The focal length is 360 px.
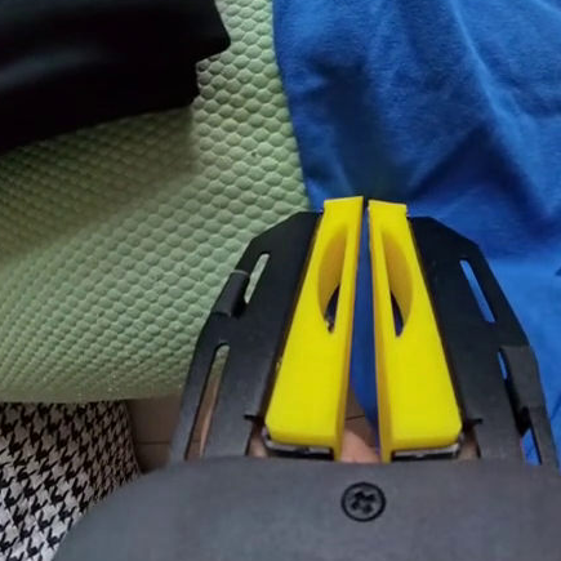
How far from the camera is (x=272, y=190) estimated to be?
15.5 centimetres

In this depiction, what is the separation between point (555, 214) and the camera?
0.121 metres

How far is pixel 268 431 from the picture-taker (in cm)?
7.1

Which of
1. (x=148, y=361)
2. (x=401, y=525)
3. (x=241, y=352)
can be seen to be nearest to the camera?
(x=401, y=525)

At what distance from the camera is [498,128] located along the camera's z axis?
0.376 feet

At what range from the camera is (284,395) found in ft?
0.242

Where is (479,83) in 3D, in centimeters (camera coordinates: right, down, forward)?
(7.4, -7.6, 11.0)

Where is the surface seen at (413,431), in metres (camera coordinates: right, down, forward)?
(0.024, 0.030, 0.065)

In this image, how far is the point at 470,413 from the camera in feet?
0.208

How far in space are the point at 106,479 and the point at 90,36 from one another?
61.9 cm

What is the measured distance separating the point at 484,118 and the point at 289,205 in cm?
9.0

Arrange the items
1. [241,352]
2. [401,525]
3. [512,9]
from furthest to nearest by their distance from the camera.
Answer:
1. [512,9]
2. [241,352]
3. [401,525]

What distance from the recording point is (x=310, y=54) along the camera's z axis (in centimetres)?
13.0

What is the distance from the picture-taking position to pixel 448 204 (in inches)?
5.31

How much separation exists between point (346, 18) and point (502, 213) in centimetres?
10.6

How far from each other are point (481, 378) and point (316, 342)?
3.7cm

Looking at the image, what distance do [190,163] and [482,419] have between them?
148 mm

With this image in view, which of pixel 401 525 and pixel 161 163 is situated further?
pixel 161 163

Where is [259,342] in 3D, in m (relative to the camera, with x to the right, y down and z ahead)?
(-0.005, 0.014, 0.082)

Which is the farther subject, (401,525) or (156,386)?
(156,386)

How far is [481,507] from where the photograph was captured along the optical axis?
0.045 metres

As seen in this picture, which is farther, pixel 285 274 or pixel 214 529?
pixel 285 274

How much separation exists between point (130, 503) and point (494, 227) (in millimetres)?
150
